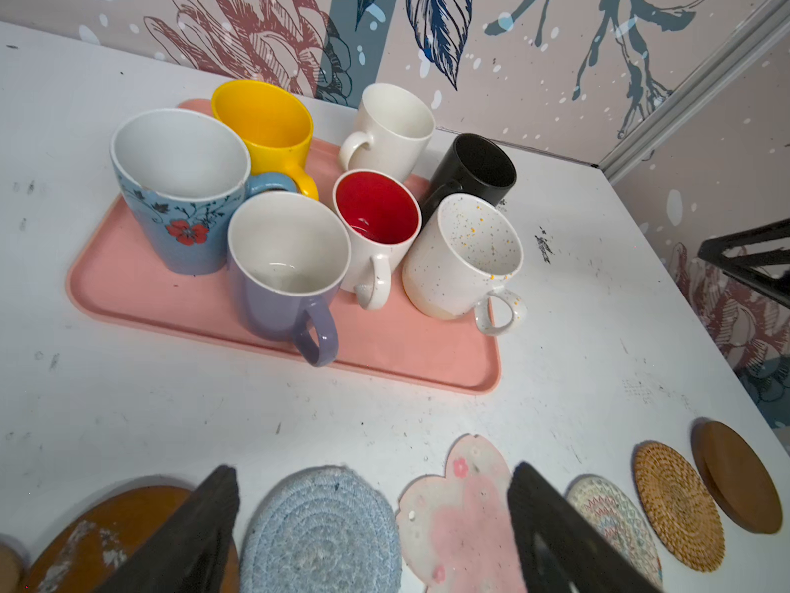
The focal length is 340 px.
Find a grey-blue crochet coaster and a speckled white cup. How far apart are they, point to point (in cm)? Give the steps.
Grey-blue crochet coaster: pixel (321, 544), depth ~ 22.8 cm
Speckled white cup: pixel (464, 229), depth ~ 35.3 cm
Offset in the image plane ~ 25.5 cm
Depth offset = 35.3 - 22.8 = 12.5 cm
Total distance = sqrt(offset in the image plane**2 + depth offset**2) = sqrt(25.5**2 + 12.5**2) = 28.4 cm
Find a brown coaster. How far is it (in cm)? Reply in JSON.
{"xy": [674, 496], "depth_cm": 35.2}
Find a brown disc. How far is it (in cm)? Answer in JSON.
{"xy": [115, 527], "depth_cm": 19.5}
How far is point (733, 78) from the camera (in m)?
0.567
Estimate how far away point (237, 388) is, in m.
0.263
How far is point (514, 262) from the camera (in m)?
0.307
